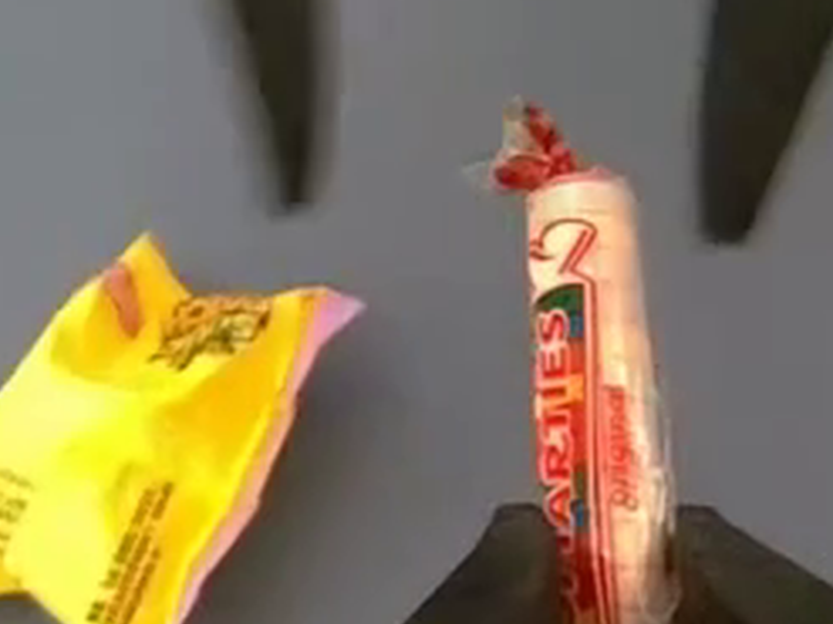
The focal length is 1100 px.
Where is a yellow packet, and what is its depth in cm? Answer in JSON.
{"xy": [85, 511], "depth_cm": 16.9}
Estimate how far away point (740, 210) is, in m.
0.12
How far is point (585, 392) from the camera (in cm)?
10.5
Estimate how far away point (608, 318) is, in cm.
10.8
